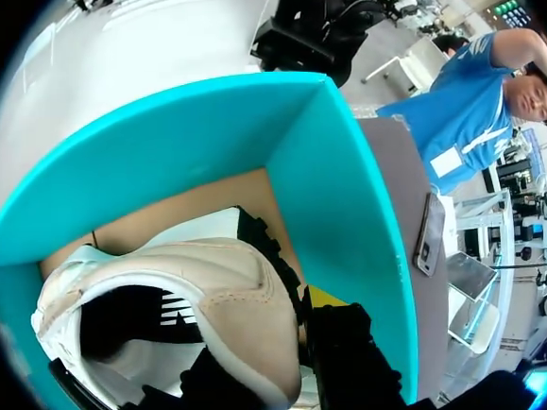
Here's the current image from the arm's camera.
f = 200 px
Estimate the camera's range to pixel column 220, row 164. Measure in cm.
15.8
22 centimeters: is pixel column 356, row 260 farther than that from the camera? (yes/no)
no
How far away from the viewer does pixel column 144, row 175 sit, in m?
0.114
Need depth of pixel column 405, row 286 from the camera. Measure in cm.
7.9
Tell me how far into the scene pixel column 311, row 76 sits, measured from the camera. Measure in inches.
3.3
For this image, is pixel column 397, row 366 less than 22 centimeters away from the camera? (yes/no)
yes
